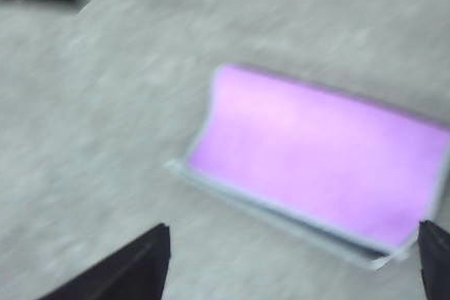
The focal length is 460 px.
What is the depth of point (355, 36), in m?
0.442
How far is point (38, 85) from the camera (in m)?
0.571
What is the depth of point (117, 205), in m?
0.473
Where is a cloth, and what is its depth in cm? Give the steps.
Location: (320, 160)
Edge pixels: (282, 228), (345, 94)
Span in pixels = sqrt((345 - 282)^2 + (228 - 94)^2) = 148 px
Actual span: about 12.9 cm
Depth = focal length * actual span / span in pixels = 460 * 12.9 / 148 = 40.1 cm
